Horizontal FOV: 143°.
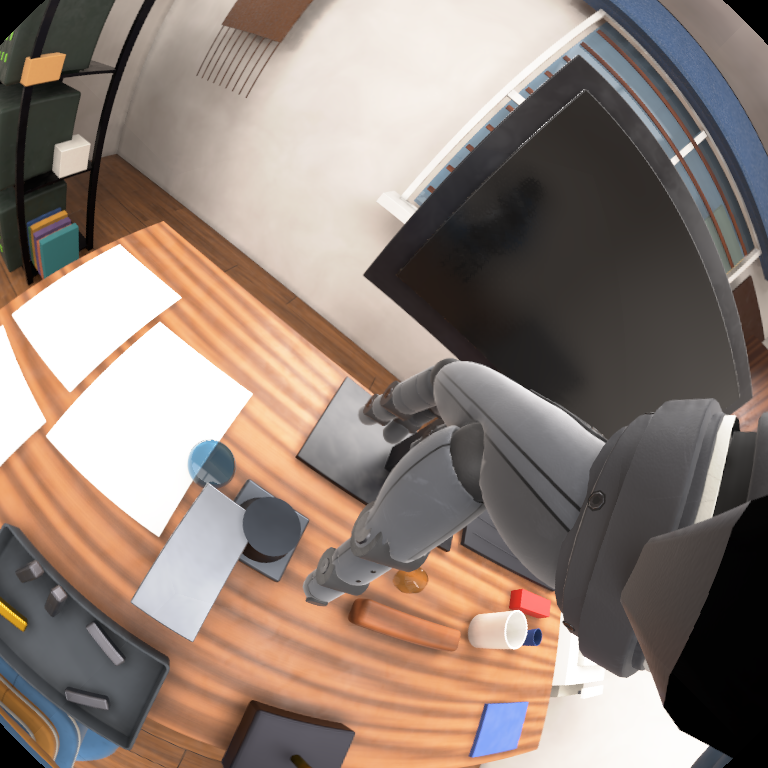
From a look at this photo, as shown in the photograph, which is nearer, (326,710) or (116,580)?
(116,580)

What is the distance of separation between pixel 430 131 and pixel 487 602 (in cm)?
169.6

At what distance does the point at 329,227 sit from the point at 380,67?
0.906 meters

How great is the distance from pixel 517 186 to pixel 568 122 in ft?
0.298

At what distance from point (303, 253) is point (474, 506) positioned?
70.72 inches

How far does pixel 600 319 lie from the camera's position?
0.936 ft

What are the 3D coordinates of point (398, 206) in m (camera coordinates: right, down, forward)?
(0.058, -0.713, 1.099)

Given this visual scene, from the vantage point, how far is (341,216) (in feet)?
4.695

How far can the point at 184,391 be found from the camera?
41.3cm

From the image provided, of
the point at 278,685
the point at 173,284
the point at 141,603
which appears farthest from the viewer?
the point at 173,284

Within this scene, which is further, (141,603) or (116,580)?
(116,580)

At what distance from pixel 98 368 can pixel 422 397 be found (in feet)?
1.618

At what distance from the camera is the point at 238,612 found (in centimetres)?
29.8

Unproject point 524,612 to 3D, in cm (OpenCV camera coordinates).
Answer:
(34.9, 56.8, 56.4)

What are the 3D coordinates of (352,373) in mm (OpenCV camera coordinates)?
(-180, -60, 1759)

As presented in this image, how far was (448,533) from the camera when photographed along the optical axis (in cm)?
8.7

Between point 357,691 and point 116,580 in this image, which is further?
point 357,691

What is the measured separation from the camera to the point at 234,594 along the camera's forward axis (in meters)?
0.310

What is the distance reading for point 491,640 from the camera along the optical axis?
16.45 inches

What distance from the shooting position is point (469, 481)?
0.081m

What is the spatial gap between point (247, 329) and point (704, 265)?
0.724m

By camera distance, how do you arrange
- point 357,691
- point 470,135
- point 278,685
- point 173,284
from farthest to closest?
point 470,135 → point 173,284 → point 357,691 → point 278,685

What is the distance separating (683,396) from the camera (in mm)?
290
